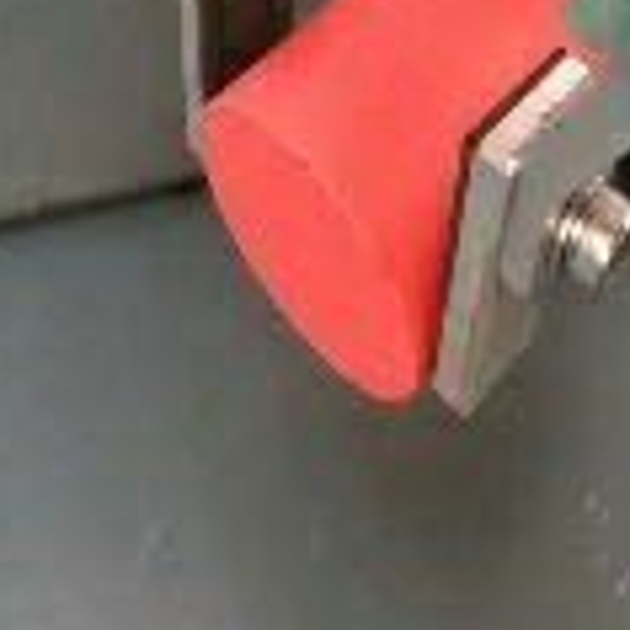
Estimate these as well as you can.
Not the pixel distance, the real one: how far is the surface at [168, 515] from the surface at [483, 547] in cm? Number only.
8.6
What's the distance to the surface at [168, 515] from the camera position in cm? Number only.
22.7
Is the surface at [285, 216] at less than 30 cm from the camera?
Yes.
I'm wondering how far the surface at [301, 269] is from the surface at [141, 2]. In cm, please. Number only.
14.2
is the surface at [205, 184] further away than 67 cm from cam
No.
